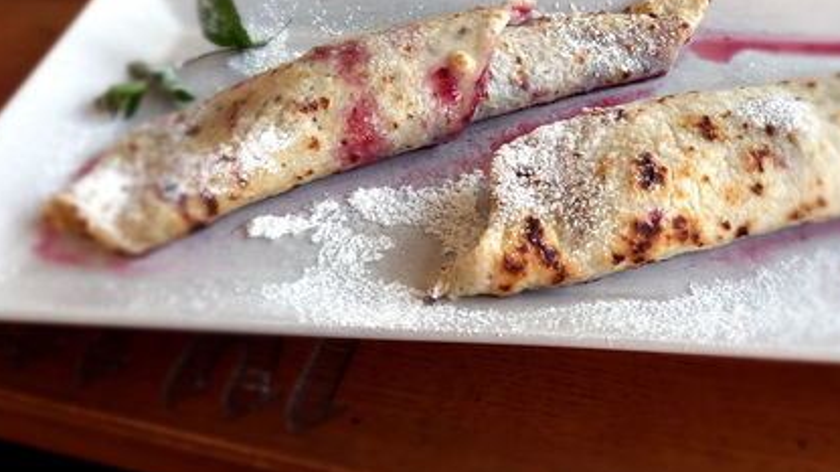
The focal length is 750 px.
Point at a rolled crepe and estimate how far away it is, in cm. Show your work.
Location: (361, 110)
Opposite edges: (45, 213), (707, 1)
Size in the image = sqrt((707 - 45)^2 + (213 - 1)^2) = 695 px
Physical size ≈ 18.5 cm
Distance = focal length * physical size / size in the image = 750 * 18.5 / 695 = 20.0 cm
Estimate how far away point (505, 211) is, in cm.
18.4
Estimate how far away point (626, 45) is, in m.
0.22
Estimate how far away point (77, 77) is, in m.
0.19
